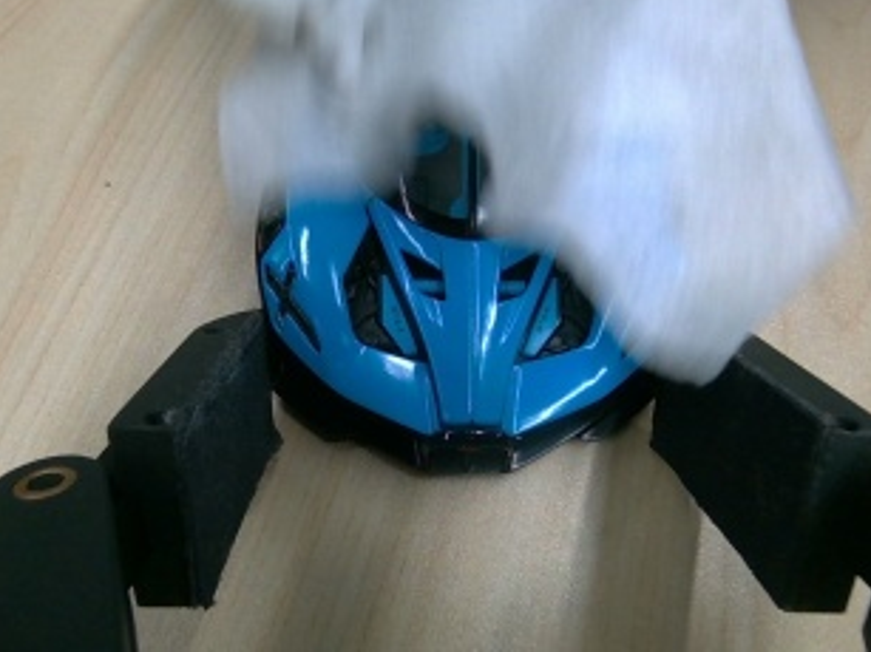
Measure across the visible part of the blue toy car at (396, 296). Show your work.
Physical size ≈ 4.6 cm
Edges: (322, 196), (519, 462)
Size in pixels = sqrt((519 - 322)^2 + (462 - 196)^2) = 331 px
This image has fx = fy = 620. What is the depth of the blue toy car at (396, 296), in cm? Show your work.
Distance = focal length * physical size / size in pixels = 620 * 4.6 / 331 = 8.6 cm
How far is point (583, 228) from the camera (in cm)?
7.5
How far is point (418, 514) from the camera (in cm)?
10.1
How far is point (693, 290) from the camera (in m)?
0.074
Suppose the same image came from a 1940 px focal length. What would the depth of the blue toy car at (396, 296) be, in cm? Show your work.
Distance = focal length * physical size / size in pixels = 1940 * 4.6 / 331 = 27.0 cm
